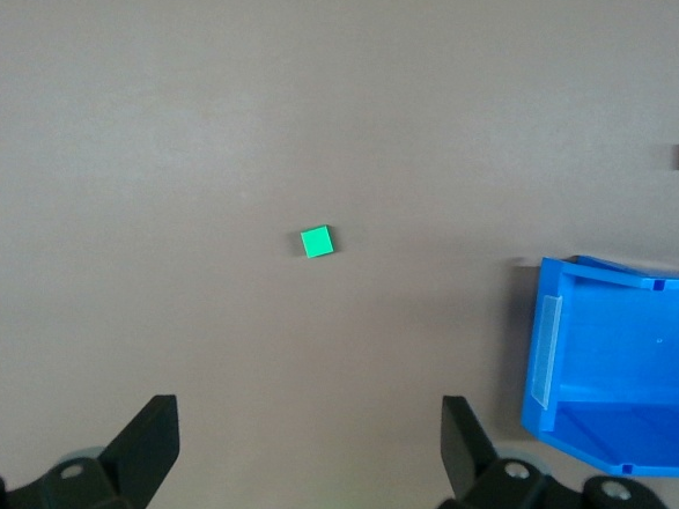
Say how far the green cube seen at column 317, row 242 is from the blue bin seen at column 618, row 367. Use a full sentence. The Euclidean distance from the green cube seen at column 317, row 242 to the blue bin seen at column 618, row 367 measures 0.480 meters.
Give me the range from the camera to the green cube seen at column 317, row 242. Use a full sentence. The range from the camera to the green cube seen at column 317, row 242 is 0.602 meters.
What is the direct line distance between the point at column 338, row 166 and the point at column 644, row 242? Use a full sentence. As the crow flies, the point at column 338, row 166 to the point at column 644, row 242 is 0.448 meters.
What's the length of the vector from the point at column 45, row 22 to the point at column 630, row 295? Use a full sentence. The Euclidean distance from the point at column 45, row 22 to the point at column 630, row 295 measures 0.880 meters.
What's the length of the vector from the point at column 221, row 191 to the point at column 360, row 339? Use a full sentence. The vector from the point at column 221, row 191 to the point at column 360, row 339 has a length of 0.285 meters.
